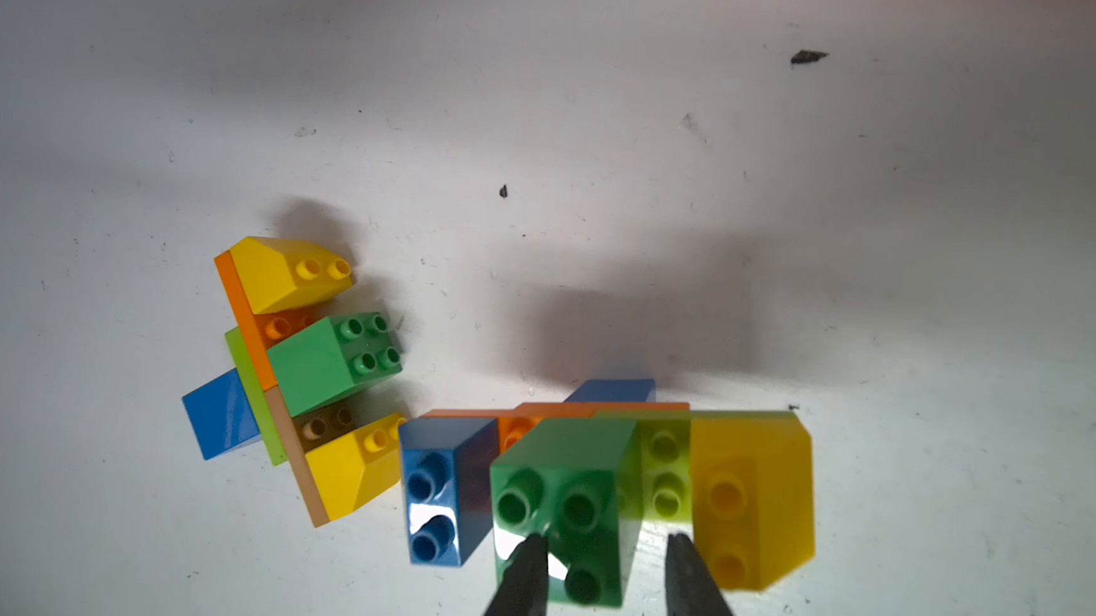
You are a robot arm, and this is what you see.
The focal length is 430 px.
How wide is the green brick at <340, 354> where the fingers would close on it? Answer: 1.3 inches
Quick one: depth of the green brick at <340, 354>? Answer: 7.4 inches
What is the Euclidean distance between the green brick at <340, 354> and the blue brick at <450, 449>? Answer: 4.2 inches
